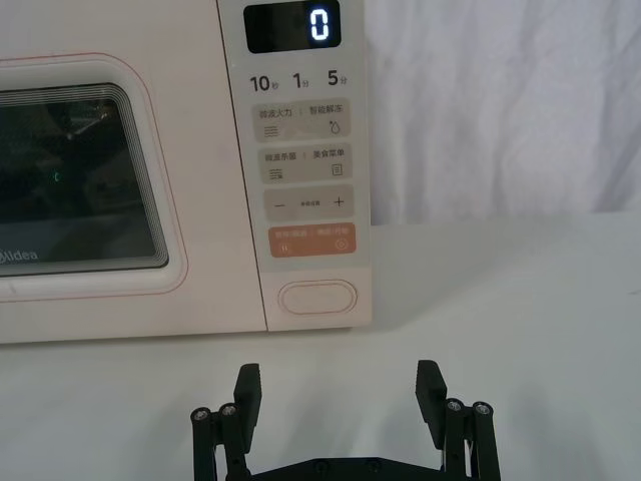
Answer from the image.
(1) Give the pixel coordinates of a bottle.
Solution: no bottle in view
(2) Point to a button.
Solution: [317, 298]
(3) What is the true 3D distance from the orange key at [312, 241] to the point at [337, 269], in centimeters? Roughly is fine.
Solution: 3 cm
